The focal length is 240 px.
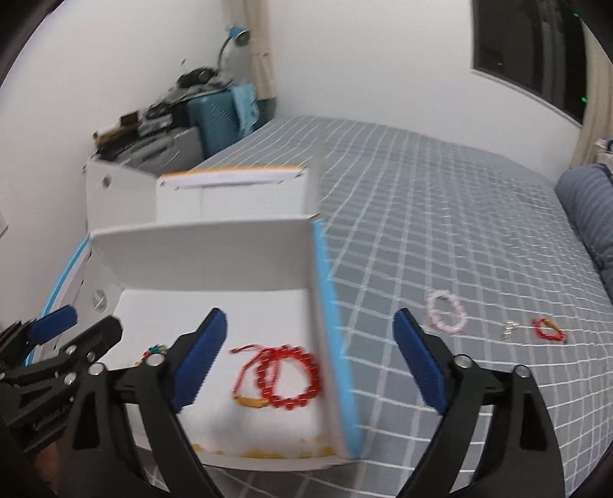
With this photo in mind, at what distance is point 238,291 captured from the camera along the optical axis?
1.051ft

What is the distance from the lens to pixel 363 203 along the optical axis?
0.535m

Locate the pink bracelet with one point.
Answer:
[446, 316]

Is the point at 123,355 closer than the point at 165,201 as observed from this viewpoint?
Yes

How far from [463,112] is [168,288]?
1218mm

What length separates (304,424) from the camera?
190 millimetres

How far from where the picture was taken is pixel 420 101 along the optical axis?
833 millimetres

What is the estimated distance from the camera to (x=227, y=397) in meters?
0.207

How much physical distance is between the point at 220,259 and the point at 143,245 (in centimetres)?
11.1

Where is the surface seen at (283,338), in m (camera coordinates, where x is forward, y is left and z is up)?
(0.269, 0.035, -0.107)

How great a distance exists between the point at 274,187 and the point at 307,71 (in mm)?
886

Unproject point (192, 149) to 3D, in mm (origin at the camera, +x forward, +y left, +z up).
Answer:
(755, 457, 382)

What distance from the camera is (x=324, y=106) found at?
102.2 cm

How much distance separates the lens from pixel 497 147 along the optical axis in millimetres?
778

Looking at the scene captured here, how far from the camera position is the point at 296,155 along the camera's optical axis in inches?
30.95

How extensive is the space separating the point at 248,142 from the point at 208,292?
2.520 ft

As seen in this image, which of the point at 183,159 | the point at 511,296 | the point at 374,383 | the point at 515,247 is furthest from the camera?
the point at 183,159

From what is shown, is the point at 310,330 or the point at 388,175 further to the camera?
the point at 388,175
